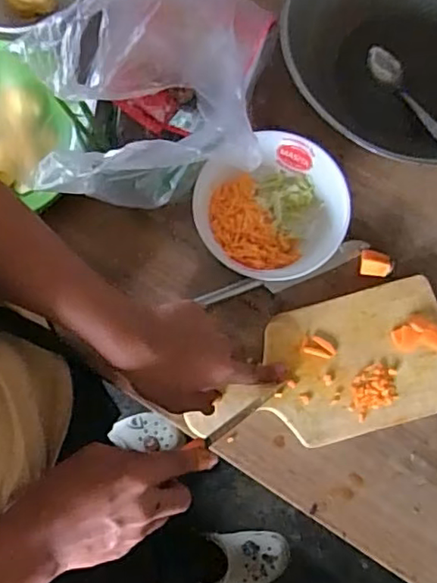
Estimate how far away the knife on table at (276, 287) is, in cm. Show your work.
Opposite edges: (203, 306), (369, 247)
Actual size ≈ 18.8 cm
Apparent size = √((369 − 203)² + (306 − 247)²) = 176 px
Focal length ≈ 590 px
Depth = focal length × actual size / apparent size = 590 × 18.8 / 176 = 63.0 cm
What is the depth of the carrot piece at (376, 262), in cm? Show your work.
Opposite edges: (359, 264), (393, 264)
Actual size ≈ 3.6 cm
Apparent size = 393 − 359 = 34 px
Depth = focal length × actual size / apparent size = 590 × 3.6 / 34 = 62.5 cm
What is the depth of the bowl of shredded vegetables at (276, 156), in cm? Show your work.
Opposite edges: (191, 206), (352, 206)
Actual size ≈ 16.9 cm
Apparent size = 352 − 191 = 161 px
Depth = focal length × actual size / apparent size = 590 × 16.9 / 161 = 61.9 cm
